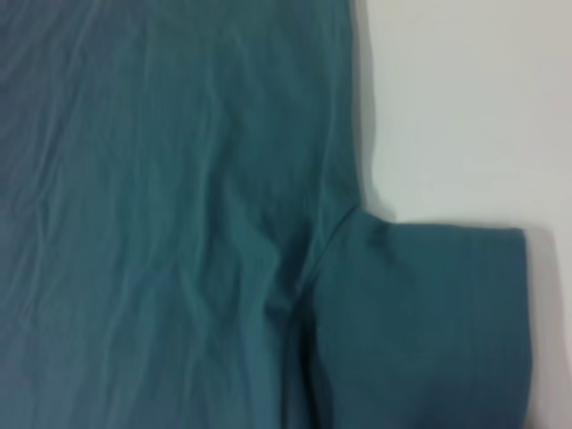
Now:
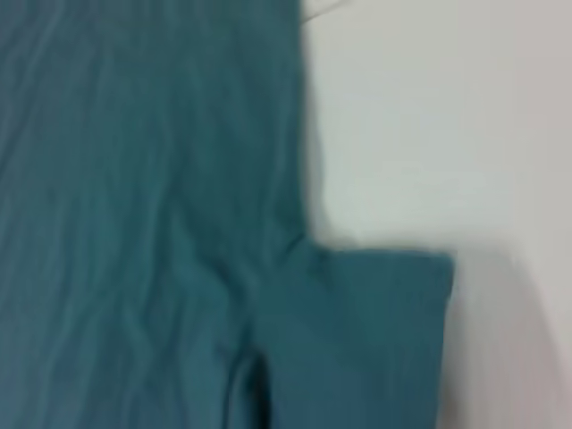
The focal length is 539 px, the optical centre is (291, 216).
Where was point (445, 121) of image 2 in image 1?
[520, 65]
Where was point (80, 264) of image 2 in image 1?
[135, 234]
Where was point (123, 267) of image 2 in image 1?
[177, 236]
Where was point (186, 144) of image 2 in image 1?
[237, 109]
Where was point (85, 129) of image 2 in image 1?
[135, 101]
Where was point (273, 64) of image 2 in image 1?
[326, 20]
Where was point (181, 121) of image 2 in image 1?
[231, 86]
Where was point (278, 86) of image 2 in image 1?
[332, 41]
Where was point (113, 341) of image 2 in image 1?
[169, 310]
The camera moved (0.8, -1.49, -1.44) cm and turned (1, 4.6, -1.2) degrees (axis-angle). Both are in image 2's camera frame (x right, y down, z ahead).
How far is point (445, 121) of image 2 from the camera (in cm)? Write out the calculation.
Same point in image 1: (520, 65)
Lens distortion: small
With the camera's turn undone = (520, 65) rotated by (-1, -4.6, 1.2) degrees = (472, 84)
Parallax in y = 84 - 121 = -37 px
Pixels from centre = 84 - 216 = -132 px
Depth = (focal length * move down - pixels from centre * move ahead) / parallax = (539 * (-1.49) - (-132) * (-1.44)) / (-37) = (-803.11 - 190.08) / (-37) = -993.19 / (-37) = 26.8 cm
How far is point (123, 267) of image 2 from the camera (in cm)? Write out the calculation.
Same point in image 1: (177, 236)
Lens distortion: small
With the camera's turn undone = (177, 236) rotated by (-1, -4.6, 1.2) degrees = (130, 243)
Parallax in y = 243 - 267 = -24 px
Pixels from centre = 243 - 216 = 27 px
Depth = (focal length * move down - pixels from centre * move ahead) / parallax = (539 * (-1.49) - 27 * (-1.44)) / (-24) = (-803.11 - (-38.88)) / (-24) = -764.23 / (-24) = 31.8 cm
